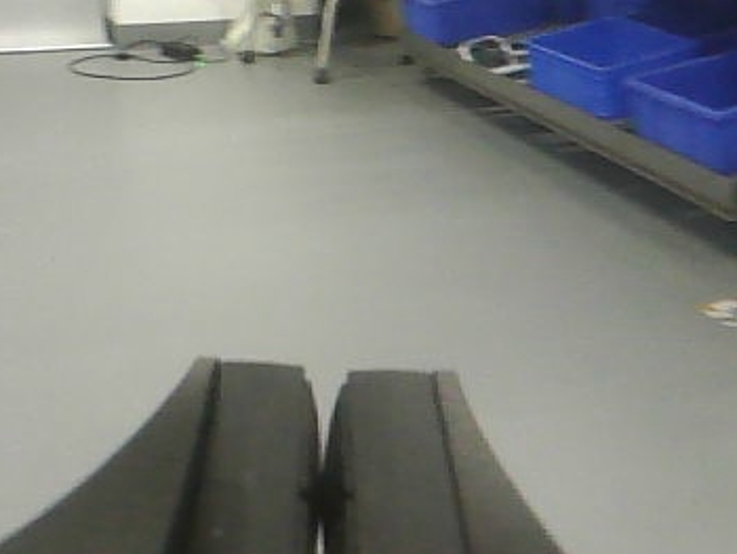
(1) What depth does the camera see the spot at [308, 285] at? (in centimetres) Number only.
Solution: 232.8
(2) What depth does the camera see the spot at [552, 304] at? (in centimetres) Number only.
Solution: 224.9
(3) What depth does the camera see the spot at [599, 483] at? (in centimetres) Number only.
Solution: 171.1
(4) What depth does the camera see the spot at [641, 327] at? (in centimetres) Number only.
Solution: 216.2
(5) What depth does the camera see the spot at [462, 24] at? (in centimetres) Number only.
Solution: 367.2
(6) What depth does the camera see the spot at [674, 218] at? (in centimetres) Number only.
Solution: 273.8
